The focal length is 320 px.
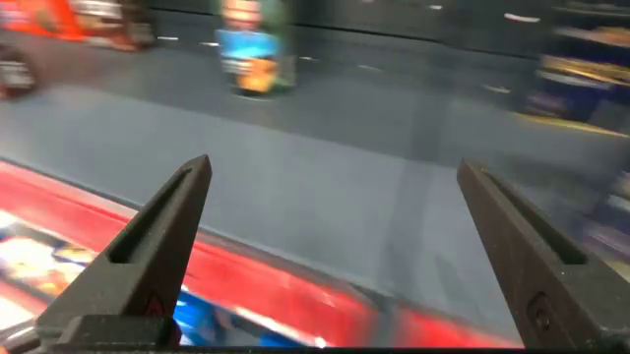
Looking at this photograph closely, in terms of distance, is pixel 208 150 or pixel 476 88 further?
pixel 476 88

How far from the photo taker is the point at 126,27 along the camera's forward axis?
44.8 centimetres

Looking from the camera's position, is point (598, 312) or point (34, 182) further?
point (34, 182)

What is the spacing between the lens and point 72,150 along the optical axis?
0.943 ft

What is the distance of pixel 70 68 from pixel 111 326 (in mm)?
486

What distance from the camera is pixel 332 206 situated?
0.817 feet

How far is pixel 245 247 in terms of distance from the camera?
0.226m

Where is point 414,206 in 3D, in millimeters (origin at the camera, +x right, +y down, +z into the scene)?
(78, 24, 249)

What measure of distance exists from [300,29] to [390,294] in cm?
42.3

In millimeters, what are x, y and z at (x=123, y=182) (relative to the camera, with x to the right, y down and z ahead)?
(-154, 5, 258)

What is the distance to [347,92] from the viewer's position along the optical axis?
0.373m

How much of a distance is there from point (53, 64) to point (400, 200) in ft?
1.572

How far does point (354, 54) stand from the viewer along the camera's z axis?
17.36 inches

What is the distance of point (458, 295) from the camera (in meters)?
0.199

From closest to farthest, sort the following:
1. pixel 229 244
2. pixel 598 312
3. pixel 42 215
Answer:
pixel 598 312, pixel 229 244, pixel 42 215

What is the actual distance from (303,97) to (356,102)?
6.0 cm

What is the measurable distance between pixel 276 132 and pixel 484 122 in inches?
8.52

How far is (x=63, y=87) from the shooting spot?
0.379 meters

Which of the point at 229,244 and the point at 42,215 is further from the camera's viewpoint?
the point at 42,215

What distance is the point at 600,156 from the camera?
0.303m

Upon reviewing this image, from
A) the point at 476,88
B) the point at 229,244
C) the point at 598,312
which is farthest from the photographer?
the point at 476,88

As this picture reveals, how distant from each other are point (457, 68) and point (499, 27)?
0.279 feet

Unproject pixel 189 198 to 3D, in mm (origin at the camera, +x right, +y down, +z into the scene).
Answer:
(-40, 7, 103)
